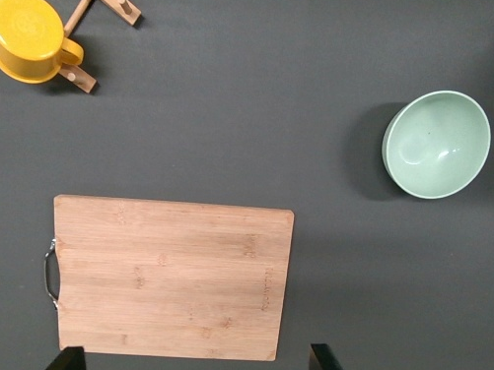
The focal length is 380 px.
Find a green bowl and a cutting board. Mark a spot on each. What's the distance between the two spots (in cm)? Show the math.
Green bowl: pixel (437, 146), depth ~ 52.4 cm
Cutting board: pixel (170, 277), depth ~ 55.4 cm
Gap across the image ~ 41.6 cm
Depth gap = 55.4 - 52.4 = 3.0 cm
Straight-line distance = sqrt(gap across the image**2 + depth gap**2) = sqrt(41.6**2 + 3.0**2) = 41.7 cm
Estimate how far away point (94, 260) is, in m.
0.55
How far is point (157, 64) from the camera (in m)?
0.49
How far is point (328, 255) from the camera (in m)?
0.57
